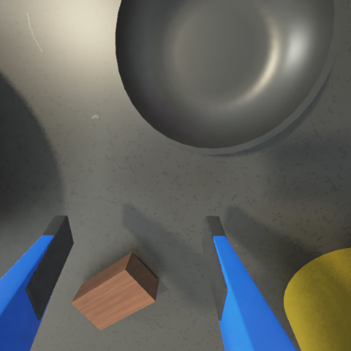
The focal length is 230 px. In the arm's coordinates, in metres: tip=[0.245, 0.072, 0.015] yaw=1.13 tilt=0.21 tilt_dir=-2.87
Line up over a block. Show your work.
Block: pixel (116, 292)
Going straight down, the gripper lands at: (150, 196)
Offset right in the image: about -0.021 m
Offset up in the image: about -0.062 m
Image right, in the arm's axes = (cos(yaw), sin(yaw)) = (cos(1.13), sin(1.13)) = (0.427, 0.904)
Image up, in the arm's axes = (-sin(yaw), cos(yaw)) = (-0.904, 0.427)
Move = offset right * image right + offset up * image up = -0.021 * (0.427, 0.904) + (-0.062) * (-0.904, 0.427) = (0.047, -0.045) m
Goal = tip + move = (0.245, 0.072) + (0.047, -0.045) = (0.292, 0.027) m
Length of the move = sqrt(0.047^2 + (-0.045)^2) = 0.065 m
Already lined up (within 0.02 m)? 0.065 >= 0.02, so no
